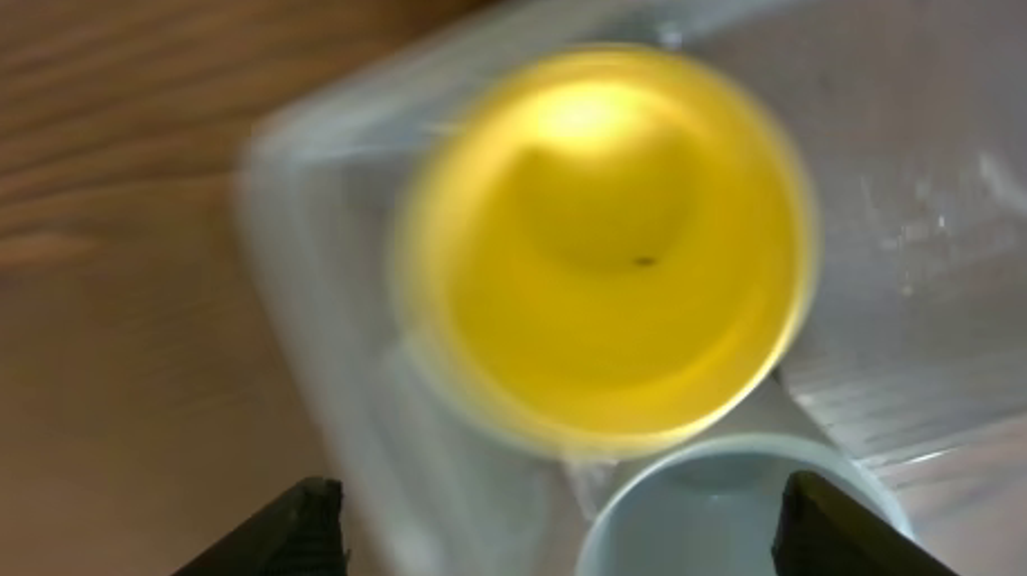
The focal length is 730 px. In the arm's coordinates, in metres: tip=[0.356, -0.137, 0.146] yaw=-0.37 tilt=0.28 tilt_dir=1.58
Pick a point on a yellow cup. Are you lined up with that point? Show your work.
Yellow cup: at (606, 252)
Where the gripper would land: (569, 364)
Offset right in the picture ≈ 0.007 m
Offset up in the picture ≈ 0.022 m
Picture right, in the arm's axes = (cos(yaw), sin(yaw)) = (cos(-0.37), sin(-0.37)) = (0.932, -0.362)
Picture up, in the arm's axes = (-sin(yaw), cos(yaw)) = (0.362, 0.932)
Move = offset right × picture right + offset up × picture up = 0.007 × (0.932, -0.362) + 0.022 × (0.362, 0.932) = (0.014, 0.018) m
Goal = tip + move = (0.356, -0.137) + (0.014, 0.018) = (0.370, -0.119) m
Length of the move = √(0.014² + 0.018²) = 0.023 m
Lined up (within 0.02 m)? 0.023 ≥ 0.02, so no
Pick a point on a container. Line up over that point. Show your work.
Container: at (978, 7)
Where the gripper would land: (569, 364)
Offset right in the picture ≈ 0.113 m
Offset up in the picture ≈ 0.084 m
Picture right, in the arm's axes = (cos(yaw), sin(yaw)) = (cos(-0.37), sin(-0.37)) = (0.932, -0.362)
Picture up, in the arm's axes = (-sin(yaw), cos(yaw)) = (0.362, 0.932)
Move = offset right × picture right + offset up × picture up = 0.113 × (0.932, -0.362) + 0.084 × (0.362, 0.932) = (0.136, 0.037) m
Goal = tip + move = (0.356, -0.137) + (0.136, 0.037) = (0.492, -0.100) m
Length of the move = √(0.136² + 0.037²) = 0.141 m
Lined up before the move (within 0.02 m)? 0.141 ≥ 0.02, so no
